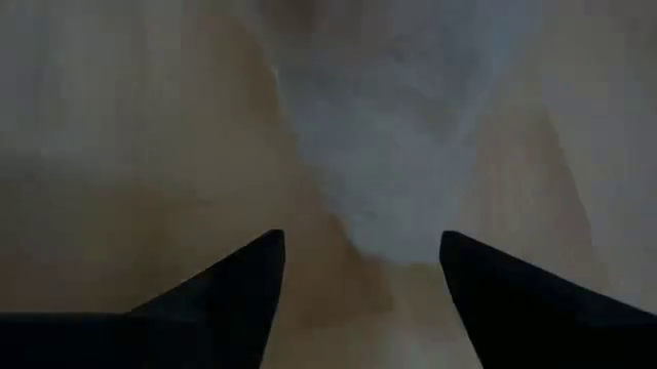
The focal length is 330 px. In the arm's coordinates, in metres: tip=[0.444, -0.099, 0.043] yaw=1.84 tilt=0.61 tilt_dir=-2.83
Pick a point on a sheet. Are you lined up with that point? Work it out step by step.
Sheet: pixel (390, 144)
Where the gripper would land if lowered vertically: (358, 252)
Offset right in the image ~ 0.015 m
Offset up in the image ~ 0.048 m
Image right, in the arm's axes = (cos(yaw), sin(yaw)) = (cos(1.84), sin(1.84)) = (-0.266, 0.964)
Image up, in the arm's axes = (-sin(yaw), cos(yaw)) = (-0.964, -0.266)
Move = offset right * image right + offset up * image up = 0.015 * (-0.266, 0.964) + 0.048 * (-0.964, -0.266) = (-0.050, 0.002) m
New position = tip + move = (0.444, -0.099) + (-0.050, 0.002) = (0.394, -0.097) m
Length of the move = sqrt((-0.050)**2 + 0.002**2) = 0.050 m
Lined up (within 0.02 m)? 0.050 >= 0.02, so no
